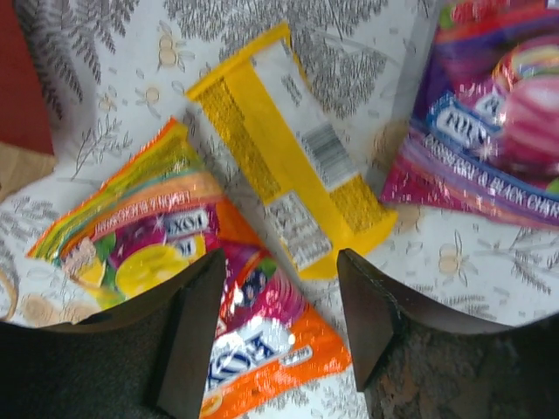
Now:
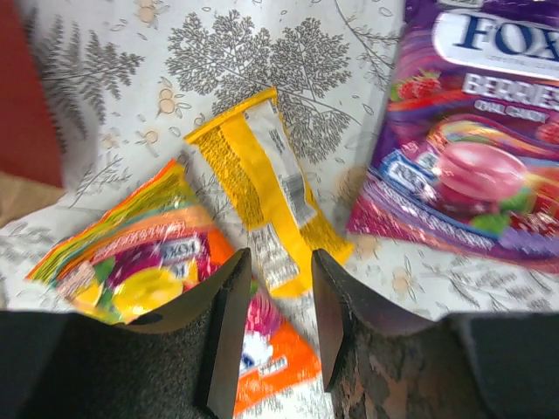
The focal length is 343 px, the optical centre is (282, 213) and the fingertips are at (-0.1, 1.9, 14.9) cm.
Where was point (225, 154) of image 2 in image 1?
[229, 109]
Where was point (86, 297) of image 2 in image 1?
[90, 276]
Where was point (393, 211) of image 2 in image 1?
[441, 174]
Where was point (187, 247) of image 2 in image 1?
[193, 221]
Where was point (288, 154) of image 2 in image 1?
[307, 106]
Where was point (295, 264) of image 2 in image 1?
[327, 238]
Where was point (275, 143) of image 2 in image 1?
[290, 94]
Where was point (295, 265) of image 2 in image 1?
[327, 240]
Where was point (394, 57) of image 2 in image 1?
out of view
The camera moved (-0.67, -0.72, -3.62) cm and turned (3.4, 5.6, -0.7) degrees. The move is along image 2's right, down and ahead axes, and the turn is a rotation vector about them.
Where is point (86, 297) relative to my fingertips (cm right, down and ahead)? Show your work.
Same point in image 1: (90, 276)
Lens distortion: small
Without the rotation = (90, 276) rotated by (-3.4, -5.6, 0.7) degrees = (39, 299)
Disparity in x = 39 - 86 = -47 px
Pixels from centre = 39 - 282 = -243 px
Depth = (focal length × move right - pixels from centre × move ahead) / disparity = (343 × (-0.67) - (-243) × (-3.62)) / (-47) = (-229.81 - 879.66) / (-47) = -1109.47 / (-47) = 23.6 cm
Right of the camera = (x - centre x) × depth / focal length = (86 - 282) × 23.6 / 343 = -13.5 cm
Down from the camera = (y - centre y) × depth / focal length = (297 - 213) × 23.6 / 343 = 5.8 cm
From the fingertips = (right, down, depth) - fingertips = (-13.5, 5.8, 23.6) - (-0.1, 1.9, 14.9) = (-13.4, 3.9, 8.7) cm
Between the fingers? no
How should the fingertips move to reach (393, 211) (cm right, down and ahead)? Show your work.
Same point in image 1: (441, 174)
Lens distortion: small
Without the rotation = (441, 174) rotated by (-3.4, -5.6, 0.7) degrees = (402, 197)
Disparity in y = 197 - 211 = -14 px
Pixels from centre = 197 - 213 = -16 px
Depth = (focal length × move down - pixels from centre × move ahead) / disparity = (343 × (-0.72) - (-16) × (-3.62)) / (-14) = (-246.96 - 57.92) / (-14) = -304.88 / (-14) = 21.8 cm
Right of the camera = (x - centre x) × depth / focal length = (393 - 282) × 21.8 / 343 = 7.1 cm
Down from the camera = (y - centre y) × depth / focal length = (211 - 213) × 21.8 / 343 = -0.1 cm
From the fingertips = (right, down, depth) - fingertips = (7.1, -0.1, 21.8) - (-0.1, 1.9, 14.9) = (7.2, -2.0, 6.9) cm
Between the fingers? no
